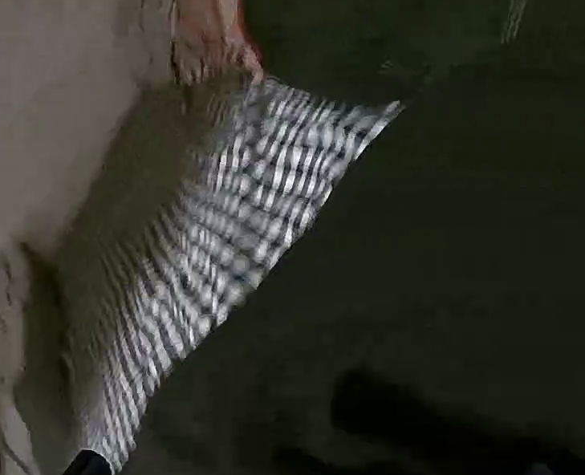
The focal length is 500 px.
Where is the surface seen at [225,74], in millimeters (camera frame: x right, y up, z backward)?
(-73, 180, -520)

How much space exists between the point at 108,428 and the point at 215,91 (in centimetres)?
36.7

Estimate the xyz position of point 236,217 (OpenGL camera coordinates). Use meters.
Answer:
(-0.036, 0.013, -0.321)

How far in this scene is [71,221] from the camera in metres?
1.163

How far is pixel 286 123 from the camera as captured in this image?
1.078 feet

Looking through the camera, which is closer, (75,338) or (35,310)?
(75,338)

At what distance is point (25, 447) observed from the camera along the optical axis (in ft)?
1.822

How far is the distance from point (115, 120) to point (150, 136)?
1.434 ft

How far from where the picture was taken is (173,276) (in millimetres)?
376

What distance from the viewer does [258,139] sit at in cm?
35.6

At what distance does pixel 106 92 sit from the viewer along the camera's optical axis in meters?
1.102

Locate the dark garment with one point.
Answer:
(481, 254)

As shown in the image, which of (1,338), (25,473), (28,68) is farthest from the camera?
(28,68)

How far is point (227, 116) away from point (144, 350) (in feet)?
0.732

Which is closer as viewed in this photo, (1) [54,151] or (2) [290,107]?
(2) [290,107]

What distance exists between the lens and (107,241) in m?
0.686

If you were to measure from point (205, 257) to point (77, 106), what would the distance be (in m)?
0.943

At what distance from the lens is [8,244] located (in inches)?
43.72
